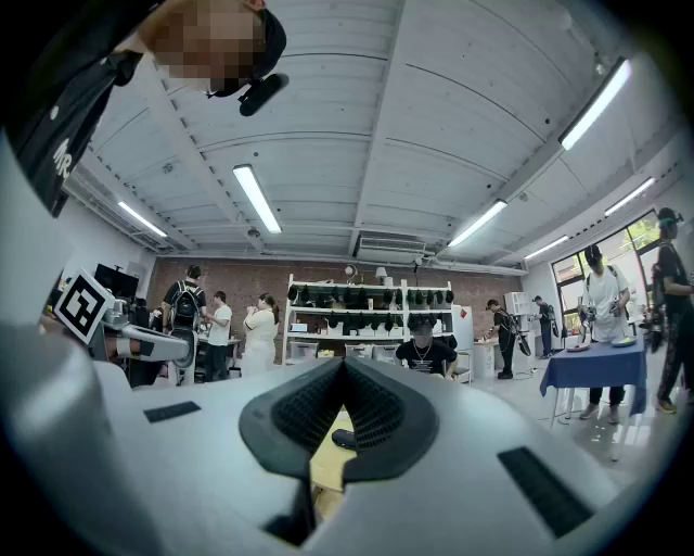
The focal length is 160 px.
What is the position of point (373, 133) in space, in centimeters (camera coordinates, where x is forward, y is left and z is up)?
(127.8, -27.1, 139.3)

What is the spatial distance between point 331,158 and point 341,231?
1.631m

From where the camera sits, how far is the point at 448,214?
98.65 inches

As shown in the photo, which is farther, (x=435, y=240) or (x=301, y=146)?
(x=435, y=240)

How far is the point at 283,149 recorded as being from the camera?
1.543 meters

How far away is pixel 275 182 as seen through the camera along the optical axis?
2.021 metres

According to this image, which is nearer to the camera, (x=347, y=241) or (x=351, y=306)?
(x=351, y=306)

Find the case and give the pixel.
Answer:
(343, 440)

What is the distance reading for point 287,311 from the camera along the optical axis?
2.689 m

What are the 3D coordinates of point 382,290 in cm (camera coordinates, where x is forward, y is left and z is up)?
(300.2, -68.4, -26.5)

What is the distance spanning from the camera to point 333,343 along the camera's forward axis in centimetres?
297.0

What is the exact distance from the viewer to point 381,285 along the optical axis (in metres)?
3.265

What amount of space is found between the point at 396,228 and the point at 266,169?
7.815 feet

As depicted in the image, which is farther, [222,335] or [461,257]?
[461,257]

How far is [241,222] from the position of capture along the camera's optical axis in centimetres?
269.5

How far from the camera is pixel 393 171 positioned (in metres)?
1.830

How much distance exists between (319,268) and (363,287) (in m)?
1.290

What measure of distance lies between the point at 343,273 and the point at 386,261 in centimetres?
106.2
